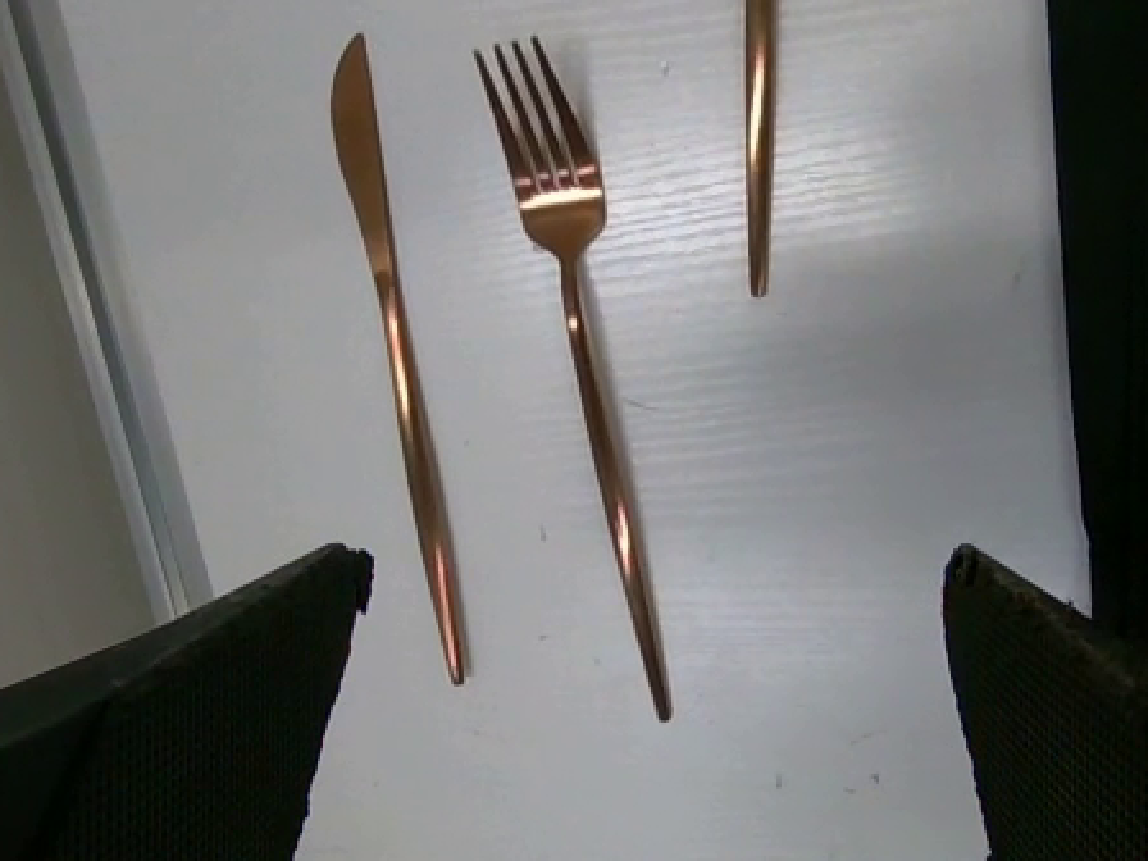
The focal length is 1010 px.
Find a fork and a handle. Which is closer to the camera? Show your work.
Fork: pixel (557, 172), depth ≈ 29.5 cm
Handle: pixel (408, 395), depth ≈ 32.7 cm
Compare the depths: 29.5 < 32.7
Closer: fork
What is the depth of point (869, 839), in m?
0.334
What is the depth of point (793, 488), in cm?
30.8
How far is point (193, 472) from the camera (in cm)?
35.8
